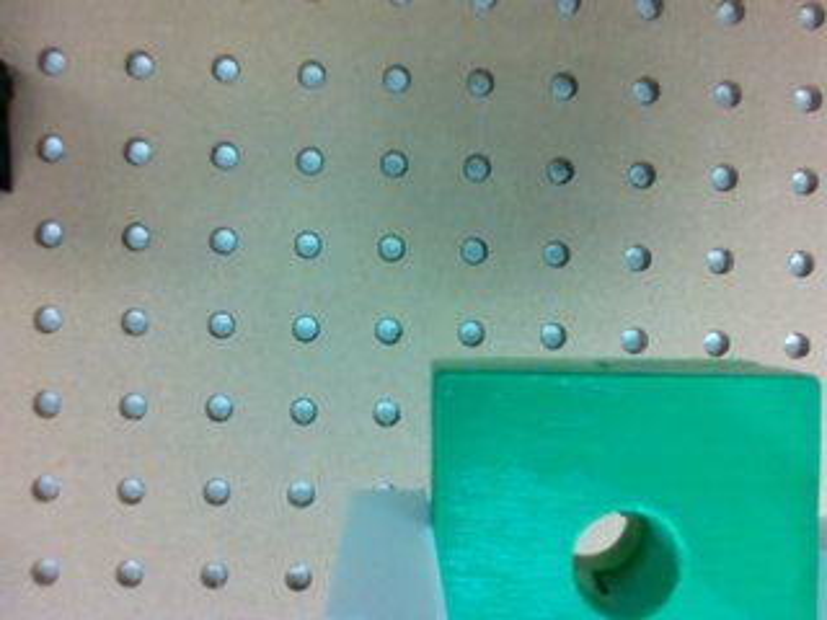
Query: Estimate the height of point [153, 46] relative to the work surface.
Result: It's 0.000 meters up.
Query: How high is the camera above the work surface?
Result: It's 0.243 meters up.
